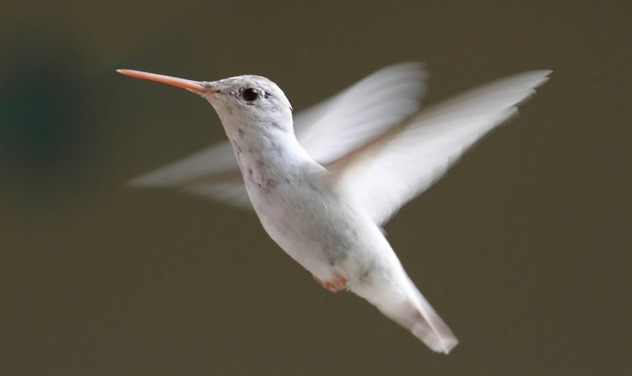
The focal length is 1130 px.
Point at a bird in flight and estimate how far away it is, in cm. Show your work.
Position in the image: (342, 170)
Edges: (133, 180), (515, 113)
Size in the image = sqrt((515 - 133)^2 + (180 - 113)^2) = 388 px
Real size: about 9.0 cm
Depth = focal length * real size / size in the image = 1130 * 9.0 / 388 = 26.2 cm
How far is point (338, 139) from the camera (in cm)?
30.2
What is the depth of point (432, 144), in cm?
26.1
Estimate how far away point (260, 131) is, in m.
0.25
